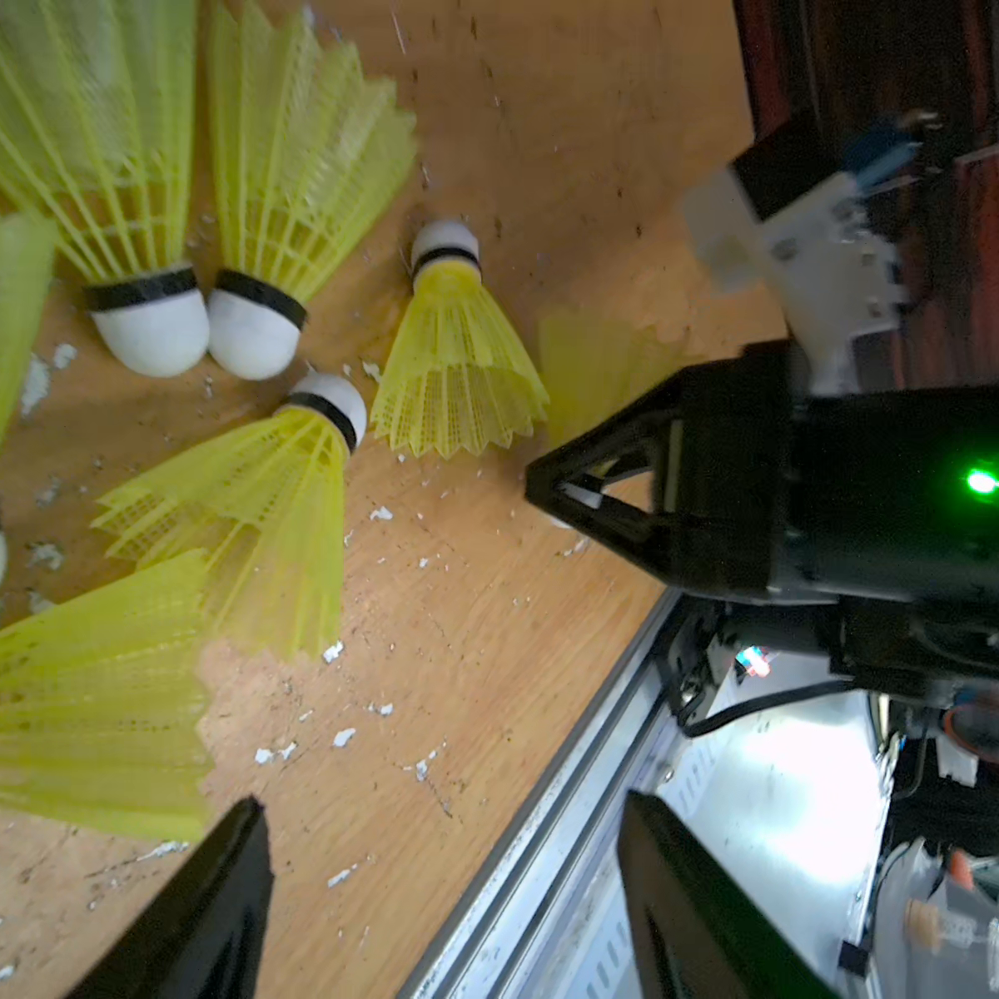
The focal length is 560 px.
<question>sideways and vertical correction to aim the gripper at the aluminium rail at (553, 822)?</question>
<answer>62 millimetres right, then 175 millimetres down</answer>
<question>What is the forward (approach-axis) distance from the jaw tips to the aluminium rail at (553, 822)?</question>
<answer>Approximately 122 millimetres</answer>
